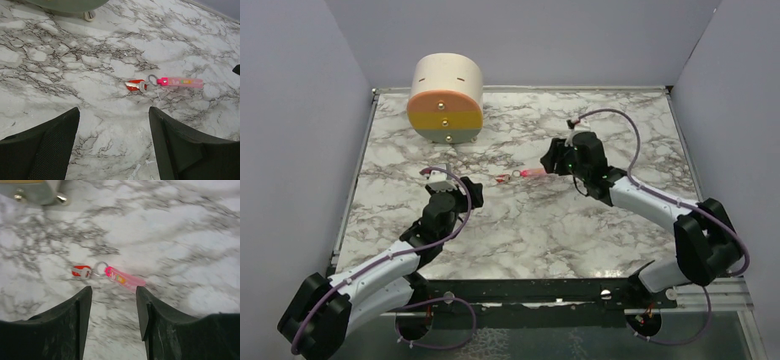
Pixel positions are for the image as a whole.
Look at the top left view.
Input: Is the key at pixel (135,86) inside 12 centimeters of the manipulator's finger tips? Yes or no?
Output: no
